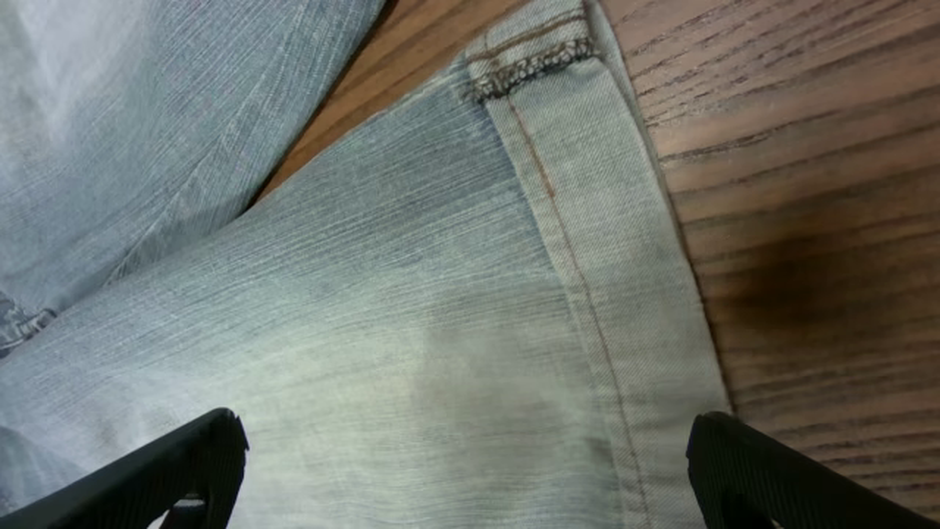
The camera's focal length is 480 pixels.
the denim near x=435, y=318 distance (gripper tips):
7.0 cm
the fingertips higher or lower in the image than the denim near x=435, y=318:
lower
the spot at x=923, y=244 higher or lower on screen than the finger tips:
higher
